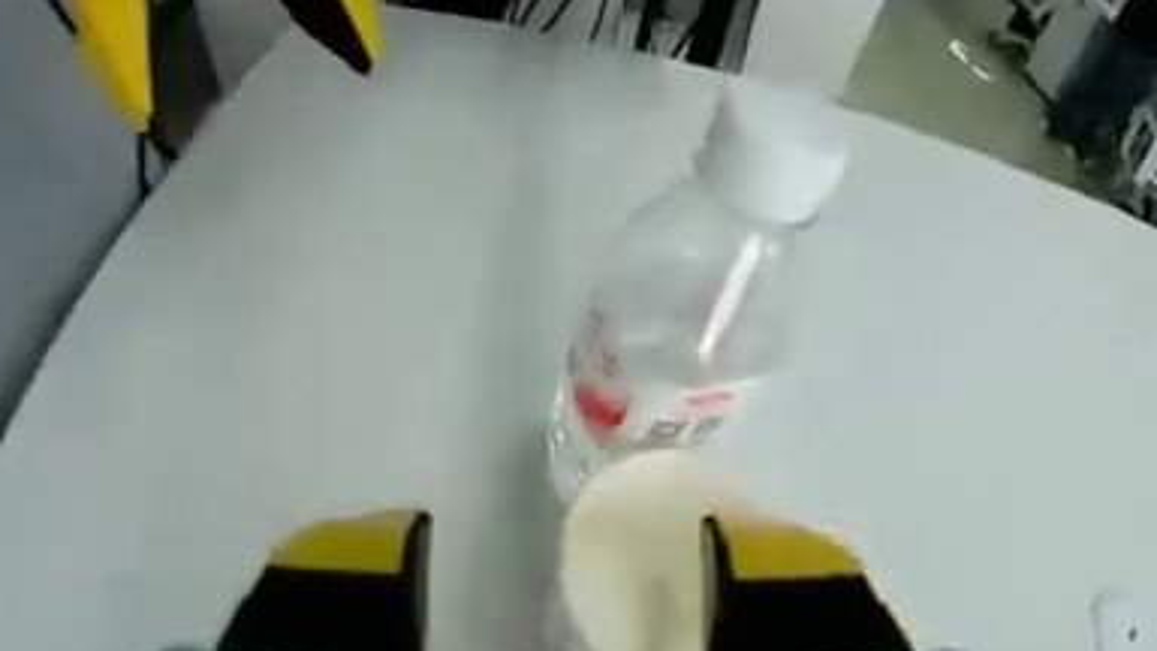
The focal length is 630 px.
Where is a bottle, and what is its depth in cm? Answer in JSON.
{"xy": [688, 320], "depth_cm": 15.4}
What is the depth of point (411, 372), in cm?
27.1
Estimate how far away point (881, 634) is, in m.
0.063
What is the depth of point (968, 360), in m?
0.337
